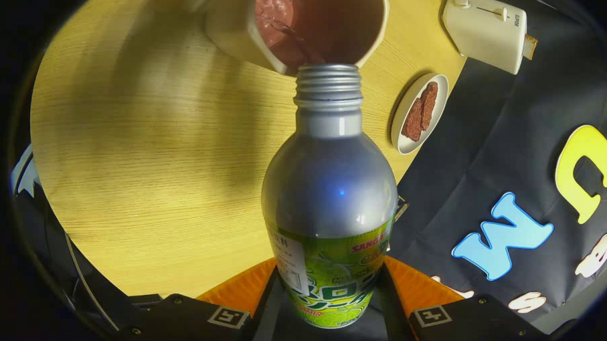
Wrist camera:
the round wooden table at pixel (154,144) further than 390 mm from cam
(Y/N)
N.
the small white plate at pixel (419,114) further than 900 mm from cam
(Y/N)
N.
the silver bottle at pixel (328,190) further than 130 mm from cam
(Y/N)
N.
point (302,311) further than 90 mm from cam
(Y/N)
Y.
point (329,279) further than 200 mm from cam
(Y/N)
N.
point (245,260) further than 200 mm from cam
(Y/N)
Y.
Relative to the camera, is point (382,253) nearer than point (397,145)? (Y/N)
Y.
